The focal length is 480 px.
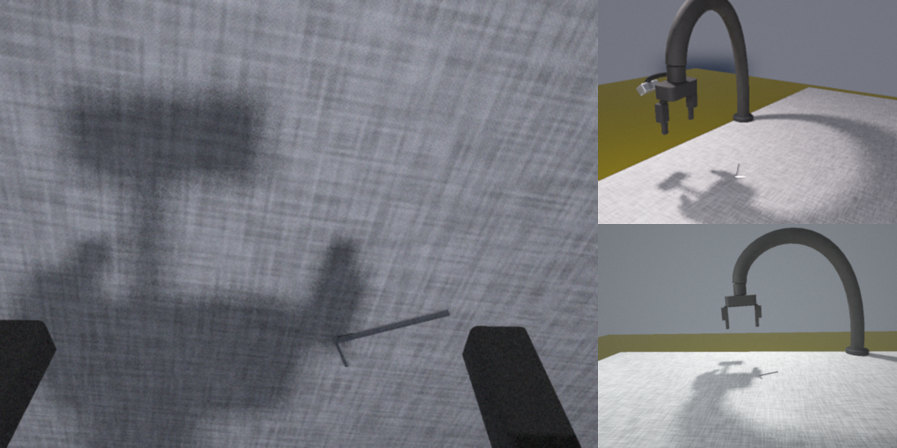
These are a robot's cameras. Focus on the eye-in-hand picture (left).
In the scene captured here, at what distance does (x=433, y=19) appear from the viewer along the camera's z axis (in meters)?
0.209

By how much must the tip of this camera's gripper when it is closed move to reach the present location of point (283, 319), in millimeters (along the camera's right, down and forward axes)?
(0, 33, 191)

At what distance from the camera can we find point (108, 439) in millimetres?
383

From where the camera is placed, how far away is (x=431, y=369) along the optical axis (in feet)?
1.124

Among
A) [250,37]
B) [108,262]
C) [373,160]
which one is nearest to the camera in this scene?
[250,37]

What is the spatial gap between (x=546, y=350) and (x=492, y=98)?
197 mm

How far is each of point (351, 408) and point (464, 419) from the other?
0.092 meters

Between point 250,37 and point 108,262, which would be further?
point 108,262

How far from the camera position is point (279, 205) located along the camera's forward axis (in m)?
0.261

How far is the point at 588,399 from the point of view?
36.8 centimetres

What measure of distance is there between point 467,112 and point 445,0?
54 mm

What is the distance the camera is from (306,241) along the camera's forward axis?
10.83 inches

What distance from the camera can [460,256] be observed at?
28.5 cm

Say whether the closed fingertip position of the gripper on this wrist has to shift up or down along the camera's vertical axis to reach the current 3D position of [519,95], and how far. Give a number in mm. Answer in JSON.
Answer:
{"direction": "up", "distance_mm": 89}

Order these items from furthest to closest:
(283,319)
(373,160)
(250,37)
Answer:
(283,319) → (373,160) → (250,37)

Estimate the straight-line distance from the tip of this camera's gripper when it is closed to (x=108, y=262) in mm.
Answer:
190

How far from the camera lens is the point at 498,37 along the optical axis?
21.3 cm

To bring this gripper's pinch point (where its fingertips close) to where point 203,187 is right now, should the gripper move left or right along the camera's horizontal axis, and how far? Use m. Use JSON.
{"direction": "left", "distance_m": 0.040}

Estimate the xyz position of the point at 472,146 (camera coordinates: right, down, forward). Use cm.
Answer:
(8.7, -3.9, 24.4)

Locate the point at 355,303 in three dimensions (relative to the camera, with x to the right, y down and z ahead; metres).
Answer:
(0.036, 0.050, 0.304)

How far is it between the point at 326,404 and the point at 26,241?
233mm

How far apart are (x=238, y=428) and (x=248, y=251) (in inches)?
6.91

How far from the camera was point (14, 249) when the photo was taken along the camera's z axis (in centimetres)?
27.3

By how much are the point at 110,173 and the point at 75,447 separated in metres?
0.261

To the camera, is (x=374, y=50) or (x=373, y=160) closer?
(x=374, y=50)

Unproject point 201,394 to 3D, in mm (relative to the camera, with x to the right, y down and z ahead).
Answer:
(-71, 124, 352)

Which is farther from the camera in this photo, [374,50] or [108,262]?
[108,262]
